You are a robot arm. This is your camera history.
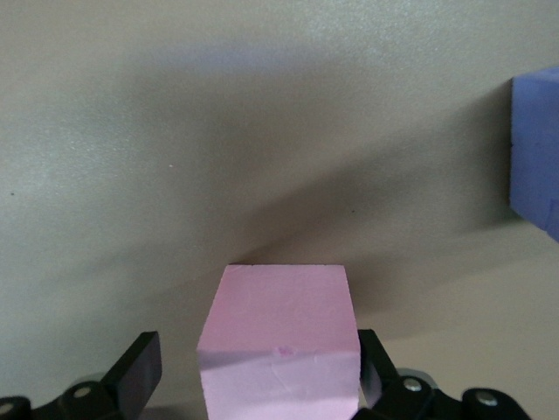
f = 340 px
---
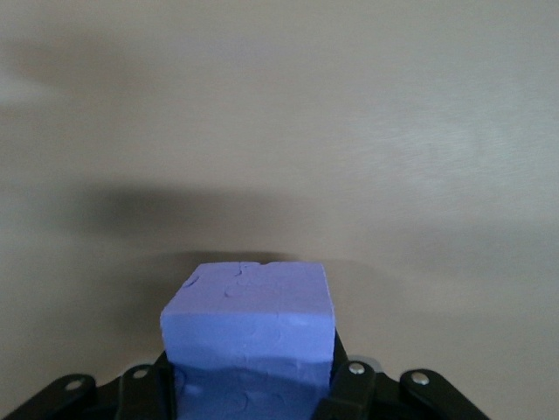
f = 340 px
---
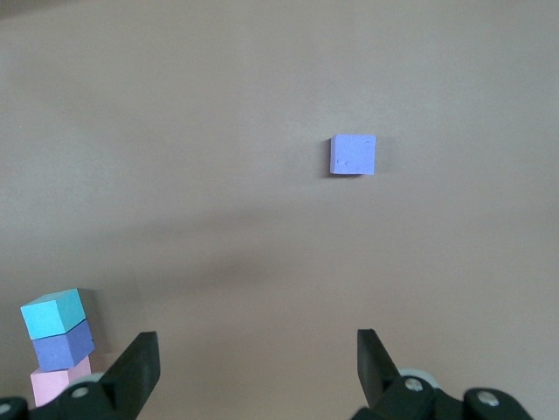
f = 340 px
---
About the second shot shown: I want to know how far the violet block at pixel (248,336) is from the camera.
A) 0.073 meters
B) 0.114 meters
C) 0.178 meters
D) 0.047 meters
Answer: B
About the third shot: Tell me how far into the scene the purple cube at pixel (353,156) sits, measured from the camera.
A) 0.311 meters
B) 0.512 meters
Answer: B
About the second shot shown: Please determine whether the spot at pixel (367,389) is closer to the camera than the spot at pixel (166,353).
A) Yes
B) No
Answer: A
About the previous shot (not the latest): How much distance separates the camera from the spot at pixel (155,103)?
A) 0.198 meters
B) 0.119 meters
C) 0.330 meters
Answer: A
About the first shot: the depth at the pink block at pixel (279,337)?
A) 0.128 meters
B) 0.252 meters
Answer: A
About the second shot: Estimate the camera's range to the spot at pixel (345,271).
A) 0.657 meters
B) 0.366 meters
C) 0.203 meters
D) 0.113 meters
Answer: C
